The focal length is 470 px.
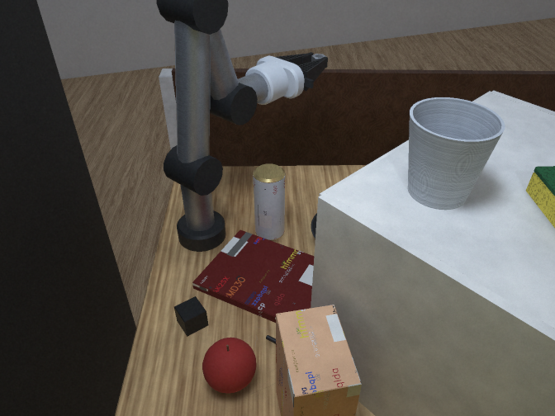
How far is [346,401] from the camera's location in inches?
18.05

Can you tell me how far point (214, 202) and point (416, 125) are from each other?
0.567 metres

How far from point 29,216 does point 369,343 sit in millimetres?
583

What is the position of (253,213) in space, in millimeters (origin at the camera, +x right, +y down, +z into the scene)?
(-46, 10, 897)

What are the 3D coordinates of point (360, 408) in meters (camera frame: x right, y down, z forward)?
(0.106, 0.256, 0.589)

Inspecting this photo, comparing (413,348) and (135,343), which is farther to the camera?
(135,343)

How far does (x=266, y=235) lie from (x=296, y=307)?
16.8cm

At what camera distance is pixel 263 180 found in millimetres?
755

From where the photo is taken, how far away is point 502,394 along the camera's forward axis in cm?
40.0

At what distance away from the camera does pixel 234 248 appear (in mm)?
802

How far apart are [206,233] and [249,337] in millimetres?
206

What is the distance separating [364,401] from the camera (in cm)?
58.6

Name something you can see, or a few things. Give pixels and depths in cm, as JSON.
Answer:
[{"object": "cup", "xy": [448, 158], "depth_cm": 41.2}, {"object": "block", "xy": [191, 316], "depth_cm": 66.5}, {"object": "can", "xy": [269, 200], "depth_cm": 77.6}]

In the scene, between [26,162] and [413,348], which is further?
[26,162]

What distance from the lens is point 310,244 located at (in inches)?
32.60

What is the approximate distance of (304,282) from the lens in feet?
2.424

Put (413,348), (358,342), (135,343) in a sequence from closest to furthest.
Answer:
(413,348) < (358,342) < (135,343)

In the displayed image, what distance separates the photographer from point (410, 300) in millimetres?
438
